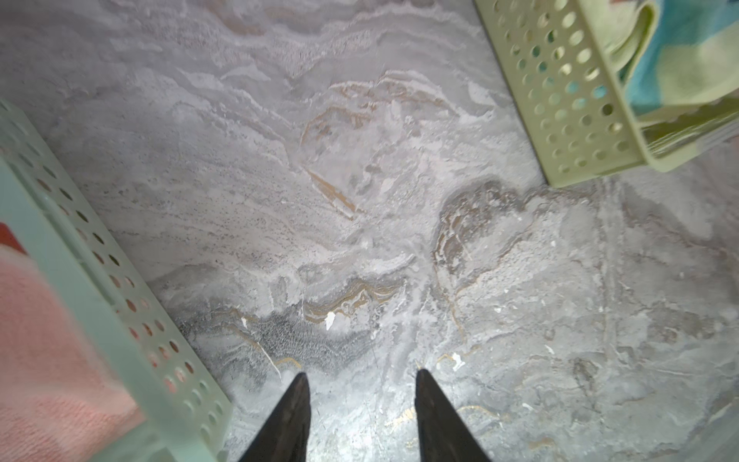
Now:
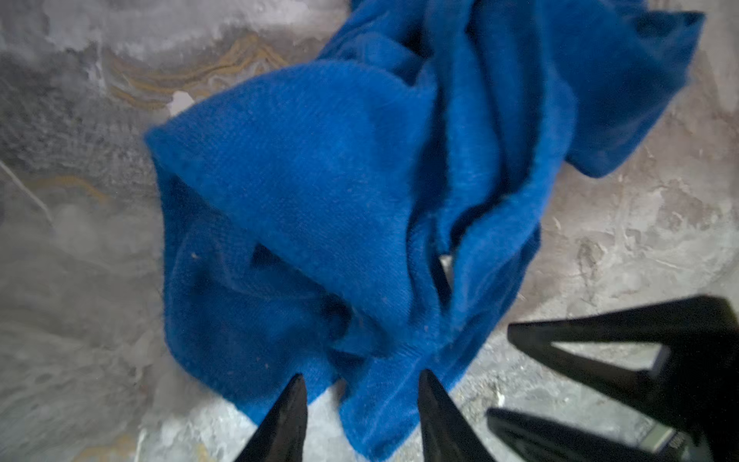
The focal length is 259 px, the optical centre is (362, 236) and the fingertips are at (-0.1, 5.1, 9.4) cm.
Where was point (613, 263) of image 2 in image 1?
[610, 376]
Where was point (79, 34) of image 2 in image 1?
[296, 297]
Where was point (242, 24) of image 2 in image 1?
[355, 276]
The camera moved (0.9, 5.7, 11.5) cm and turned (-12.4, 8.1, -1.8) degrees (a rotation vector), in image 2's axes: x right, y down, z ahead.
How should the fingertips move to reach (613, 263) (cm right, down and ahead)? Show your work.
Match in image 1: (610, 376)
Lens distortion: small
With the camera's turn undone = (610, 376) rotated by (12.4, -8.1, 1.8) degrees = (529, 305)
Shift in x = 529 - 613 = -84 px
Pixels from centre = 529 - 362 = 167 px
Depth = (focal length * move right - pixels from centre * move ahead) / shift = (259 * 0.9 - 167 * 11.5) / (-84) = (233.1 - 1920.5) / (-84) = -1687.4 / (-84) = 20.1 cm
Right of the camera ≈ 19.6 cm
Down from the camera ≈ 1.9 cm
From the fingertips = (right, down, depth) - fingertips = (19.6, 1.9, 20.1) - (-0.1, 5.1, 9.4) = (19.7, -3.2, 10.7) cm
Between the fingers? no
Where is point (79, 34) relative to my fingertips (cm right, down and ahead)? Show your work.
Match in image 1: (296, 297)
Lens distortion: small, but non-square pixels can throw off triangulation
Estimated depth ≈ 8.0 cm
Right of the camera ≈ -8.8 cm
Down from the camera ≈ -5.9 cm
From the fingertips = (right, down, depth) - fingertips = (-8.8, -5.9, 8.0) - (-0.1, 5.1, 9.4) = (-8.7, -11.0, -1.4) cm
Between the fingers? no
